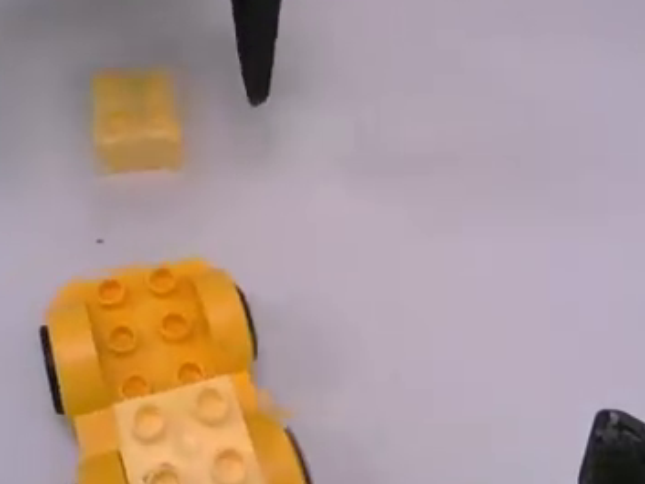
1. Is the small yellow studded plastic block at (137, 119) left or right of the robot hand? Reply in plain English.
To grasp the small yellow studded plastic block at (137, 119), the jaws have to slide left.
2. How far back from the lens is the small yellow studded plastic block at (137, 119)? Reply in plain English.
Along the camera's viewing axis, the small yellow studded plastic block at (137, 119) is 0.263 metres out.
